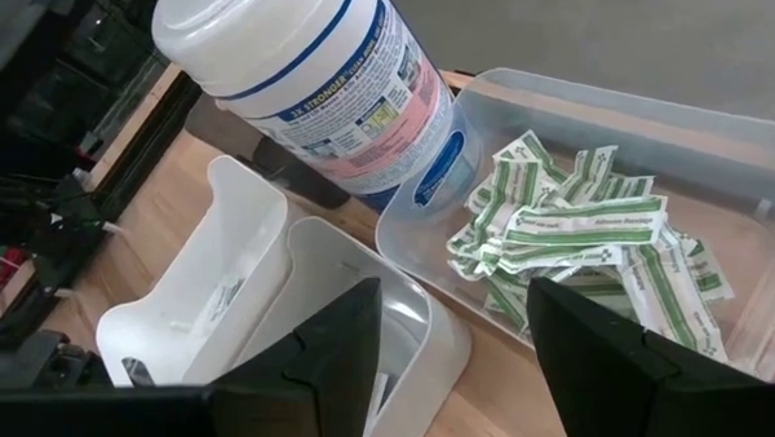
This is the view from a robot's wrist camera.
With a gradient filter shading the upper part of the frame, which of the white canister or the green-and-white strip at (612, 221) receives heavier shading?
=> the white canister
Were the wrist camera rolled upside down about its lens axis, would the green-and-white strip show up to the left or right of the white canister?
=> left
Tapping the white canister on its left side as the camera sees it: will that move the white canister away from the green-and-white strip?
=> no
